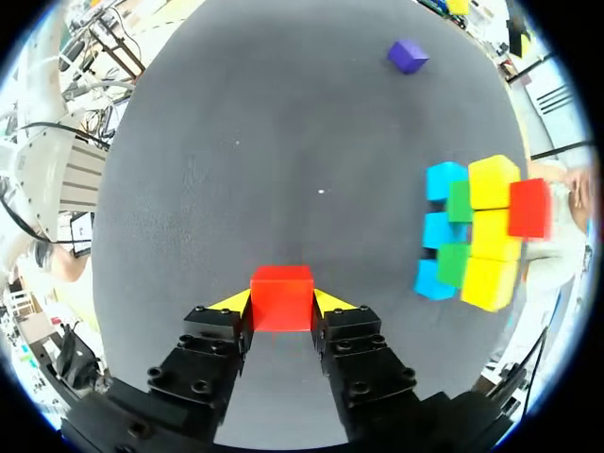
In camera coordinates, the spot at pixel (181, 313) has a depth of 14 centimetres.
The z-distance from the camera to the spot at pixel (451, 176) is 11 centimetres.
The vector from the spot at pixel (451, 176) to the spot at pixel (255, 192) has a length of 15 centimetres.
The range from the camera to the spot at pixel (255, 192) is 14 centimetres.
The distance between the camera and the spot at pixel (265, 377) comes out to 14 centimetres.
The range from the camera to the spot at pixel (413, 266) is 14 centimetres.
